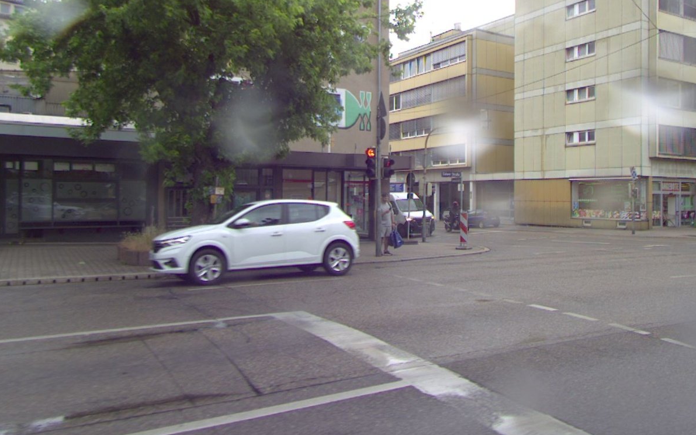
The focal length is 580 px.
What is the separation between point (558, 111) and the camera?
41682 mm

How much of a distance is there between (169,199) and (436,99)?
121ft

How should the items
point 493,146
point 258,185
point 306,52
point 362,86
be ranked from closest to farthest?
1. point 306,52
2. point 258,185
3. point 362,86
4. point 493,146

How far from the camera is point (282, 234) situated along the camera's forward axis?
11040 millimetres

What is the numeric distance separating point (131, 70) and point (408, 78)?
155ft

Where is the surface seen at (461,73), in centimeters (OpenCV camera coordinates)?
(1022, -1241, 5070)

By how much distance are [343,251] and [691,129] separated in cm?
3638

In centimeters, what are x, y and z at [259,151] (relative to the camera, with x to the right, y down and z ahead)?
(-229, -165, 1497)

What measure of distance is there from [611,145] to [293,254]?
33141mm

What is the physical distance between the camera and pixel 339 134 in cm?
2480

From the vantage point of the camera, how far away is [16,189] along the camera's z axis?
19.4m

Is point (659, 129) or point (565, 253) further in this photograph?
point (659, 129)

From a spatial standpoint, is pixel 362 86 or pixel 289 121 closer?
pixel 289 121

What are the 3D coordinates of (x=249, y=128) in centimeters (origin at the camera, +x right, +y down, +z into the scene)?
(-252, -220, 1470)

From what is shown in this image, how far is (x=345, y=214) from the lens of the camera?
11.8 m

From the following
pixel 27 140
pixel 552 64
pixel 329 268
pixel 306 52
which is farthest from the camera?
pixel 552 64

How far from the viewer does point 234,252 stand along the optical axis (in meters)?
10.7

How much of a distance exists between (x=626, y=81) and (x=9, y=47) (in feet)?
116

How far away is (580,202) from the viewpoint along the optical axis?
46.3 meters

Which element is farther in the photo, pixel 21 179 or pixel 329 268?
pixel 21 179

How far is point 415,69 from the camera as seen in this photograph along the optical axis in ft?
187

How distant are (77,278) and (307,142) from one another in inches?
542

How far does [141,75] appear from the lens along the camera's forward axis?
13.4 m
